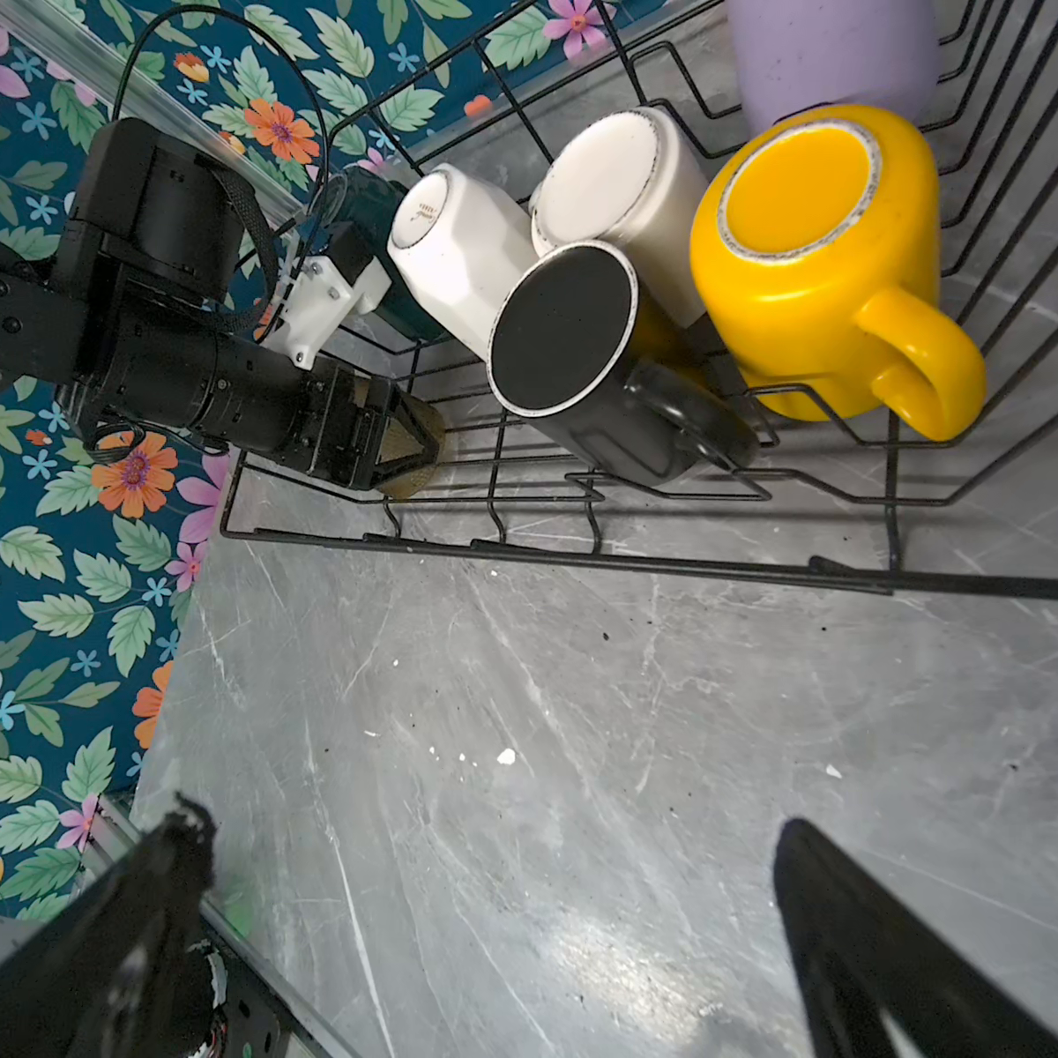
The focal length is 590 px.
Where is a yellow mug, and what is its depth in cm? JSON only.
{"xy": [818, 214], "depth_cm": 20.0}
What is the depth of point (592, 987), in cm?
29.8
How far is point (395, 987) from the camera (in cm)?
37.0
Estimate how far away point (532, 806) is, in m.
0.34
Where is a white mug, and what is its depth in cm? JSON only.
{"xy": [459, 248], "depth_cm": 32.0}
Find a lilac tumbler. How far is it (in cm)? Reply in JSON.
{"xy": [818, 53], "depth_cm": 25.8}
